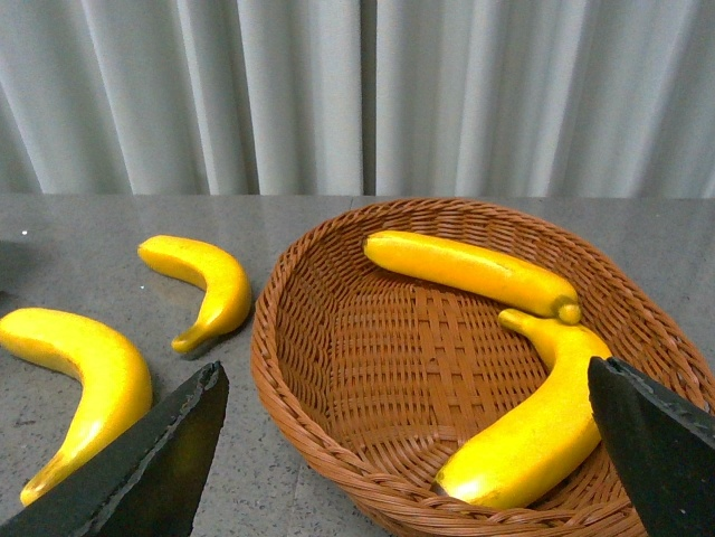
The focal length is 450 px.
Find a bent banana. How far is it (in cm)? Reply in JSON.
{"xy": [499, 276], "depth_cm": 35.8}
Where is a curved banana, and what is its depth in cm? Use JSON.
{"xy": [70, 344], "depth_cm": 30.7}
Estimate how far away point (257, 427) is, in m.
0.284
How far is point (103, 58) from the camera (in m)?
0.576
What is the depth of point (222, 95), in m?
0.621
